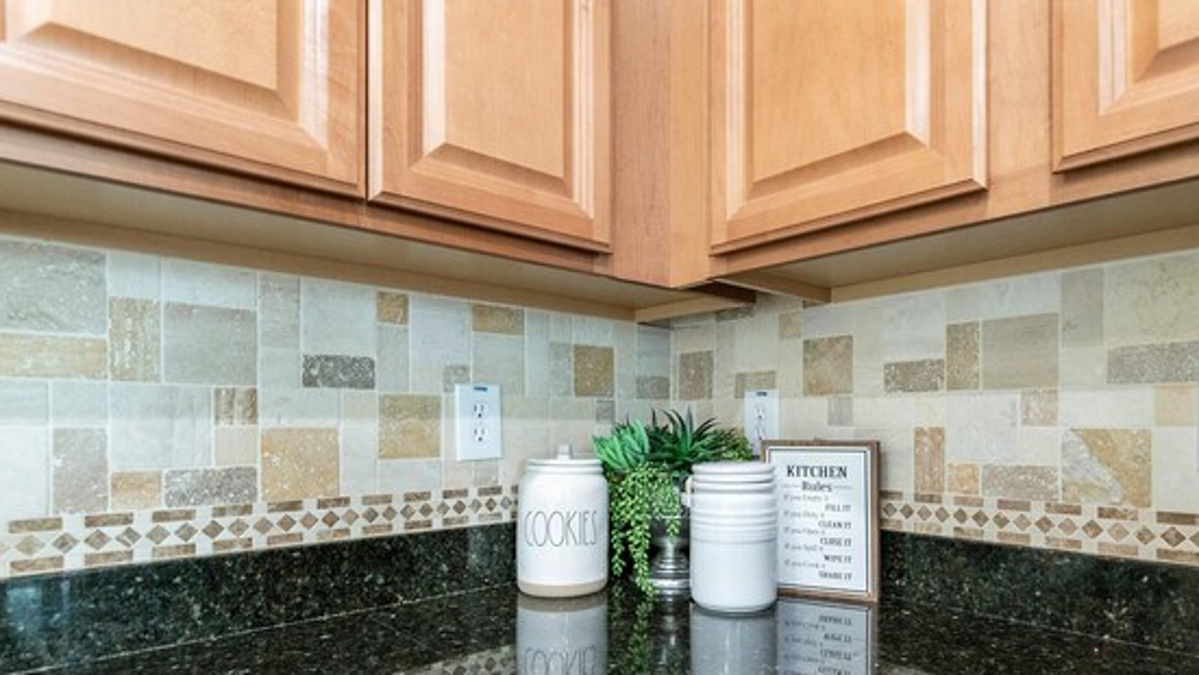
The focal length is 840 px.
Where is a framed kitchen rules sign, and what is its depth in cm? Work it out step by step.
Position in the image: (827, 519)
Edges: (819, 443), (834, 597)
Apparent size = √((834 - 819)² + (597 - 443)²) = 155 px
Real size ≈ 22.3 cm
Distance = focal length · real size / apparent size = 840 · 22.3 / 155 = 120.9 cm
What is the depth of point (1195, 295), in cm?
95.6
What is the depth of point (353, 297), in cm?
113.6
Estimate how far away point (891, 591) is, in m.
1.194
